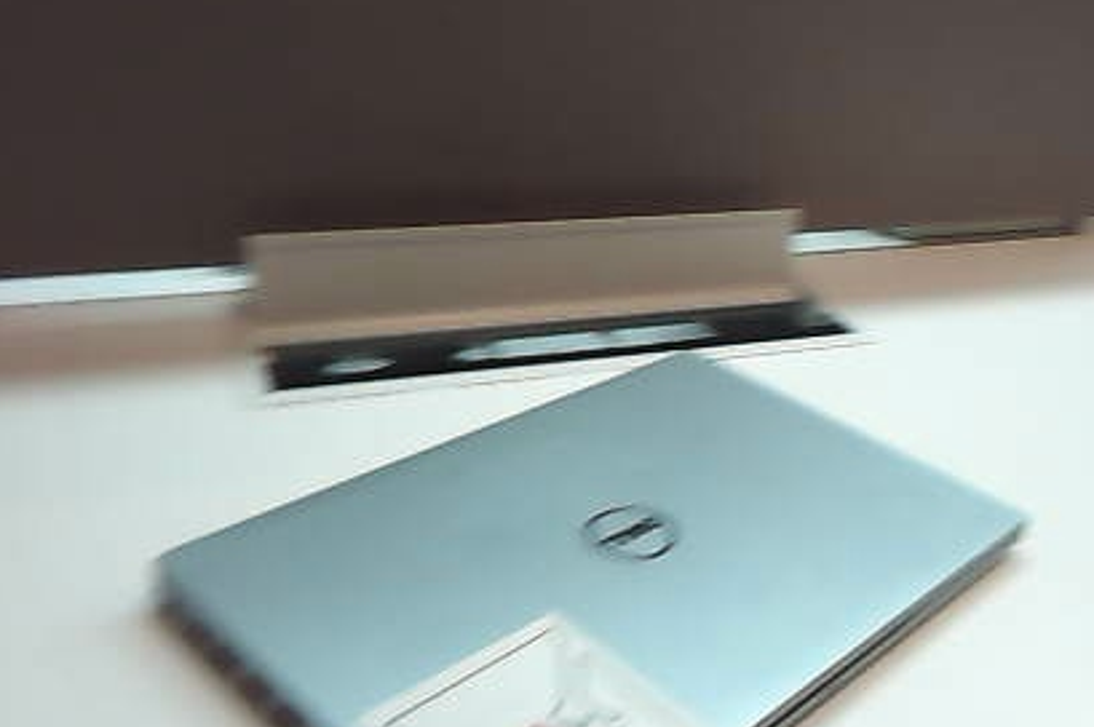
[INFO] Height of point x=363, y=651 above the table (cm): 2.1
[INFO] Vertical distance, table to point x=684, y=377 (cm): 2.1
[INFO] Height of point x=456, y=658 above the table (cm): 2.1
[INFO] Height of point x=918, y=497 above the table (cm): 2.0
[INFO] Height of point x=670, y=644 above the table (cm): 2.0
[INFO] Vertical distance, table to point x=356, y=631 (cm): 2.1
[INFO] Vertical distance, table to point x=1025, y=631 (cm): 0.0
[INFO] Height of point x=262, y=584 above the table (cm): 2.1
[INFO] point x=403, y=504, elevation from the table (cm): 2.2
